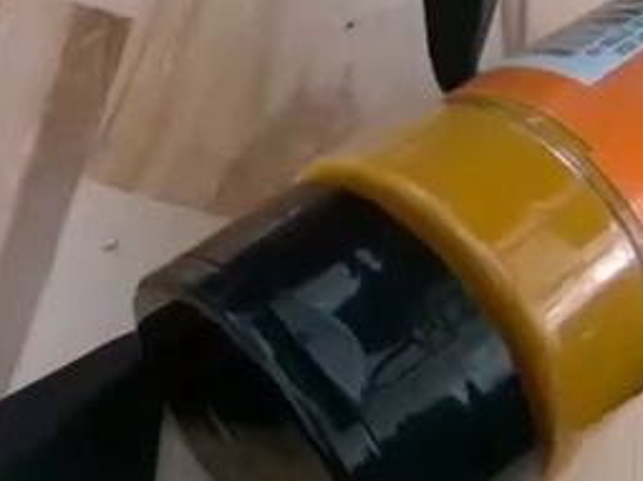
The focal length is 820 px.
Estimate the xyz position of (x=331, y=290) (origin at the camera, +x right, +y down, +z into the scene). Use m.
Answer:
(0.001, 0.004, 0.072)

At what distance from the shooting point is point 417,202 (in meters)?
0.08

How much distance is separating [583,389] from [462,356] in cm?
1.4

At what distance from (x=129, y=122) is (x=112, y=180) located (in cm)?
1.1

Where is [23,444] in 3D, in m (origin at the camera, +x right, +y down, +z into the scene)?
(-0.026, 0.018, 0.073)

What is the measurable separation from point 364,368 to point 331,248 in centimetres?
1.2

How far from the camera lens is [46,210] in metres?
0.12

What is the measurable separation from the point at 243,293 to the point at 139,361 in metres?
0.03

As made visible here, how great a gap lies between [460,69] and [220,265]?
0.05 m

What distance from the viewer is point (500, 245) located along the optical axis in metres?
0.07

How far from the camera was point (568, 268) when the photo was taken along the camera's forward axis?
7.6 centimetres

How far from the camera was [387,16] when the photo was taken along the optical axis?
0.16m

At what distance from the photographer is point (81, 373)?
0.290 feet

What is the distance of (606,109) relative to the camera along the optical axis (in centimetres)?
8.6

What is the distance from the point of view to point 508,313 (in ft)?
0.24

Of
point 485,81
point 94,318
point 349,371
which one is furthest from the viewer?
point 94,318

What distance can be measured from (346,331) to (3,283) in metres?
0.07

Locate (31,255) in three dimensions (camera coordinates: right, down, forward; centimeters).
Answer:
(-4.1, 0.2, 11.8)

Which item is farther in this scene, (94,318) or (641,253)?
(94,318)

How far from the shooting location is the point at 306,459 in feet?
0.23

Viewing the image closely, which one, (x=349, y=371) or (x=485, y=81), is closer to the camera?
(x=349, y=371)

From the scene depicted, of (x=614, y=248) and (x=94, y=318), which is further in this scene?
(x=94, y=318)

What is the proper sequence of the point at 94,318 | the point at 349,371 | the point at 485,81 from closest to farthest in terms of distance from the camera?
the point at 349,371
the point at 485,81
the point at 94,318
